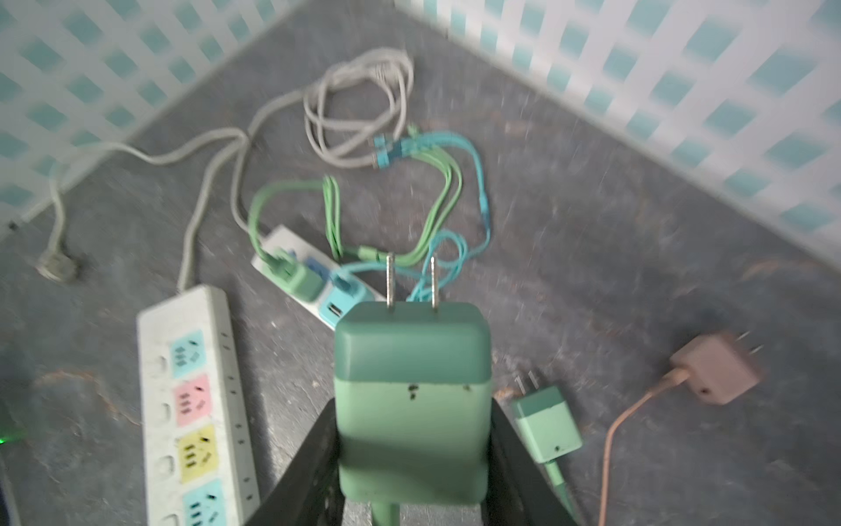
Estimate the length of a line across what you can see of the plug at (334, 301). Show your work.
True size ≈ 4.1 cm
Edges: (319, 313), (361, 282)
Size in pixels = √((361 − 319)² + (313 − 282)²) = 52 px
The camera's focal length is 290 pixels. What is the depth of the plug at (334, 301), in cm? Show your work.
Depth = focal length × true size ÷ size in pixels = 290 × 4.1 ÷ 52 = 22.9 cm
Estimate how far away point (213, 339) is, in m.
0.288
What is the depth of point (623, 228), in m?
0.313
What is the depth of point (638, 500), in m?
0.239
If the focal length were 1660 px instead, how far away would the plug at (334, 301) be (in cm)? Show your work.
Depth = focal length × true size ÷ size in pixels = 1660 × 4.1 ÷ 52 = 130.9 cm
